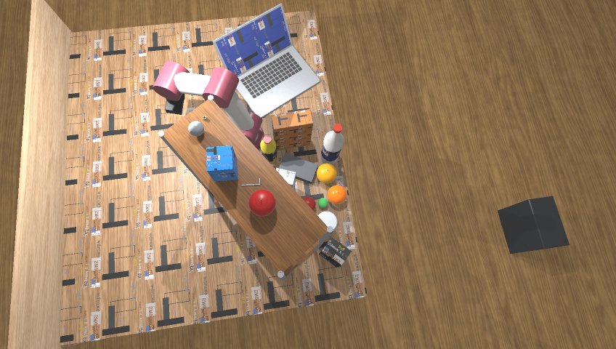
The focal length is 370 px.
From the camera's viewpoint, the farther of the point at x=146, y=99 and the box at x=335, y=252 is the point at x=146, y=99.
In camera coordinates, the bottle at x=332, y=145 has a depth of 1.39 meters.
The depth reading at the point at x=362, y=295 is 1.44 meters.
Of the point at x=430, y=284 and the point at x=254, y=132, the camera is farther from the point at x=430, y=284.
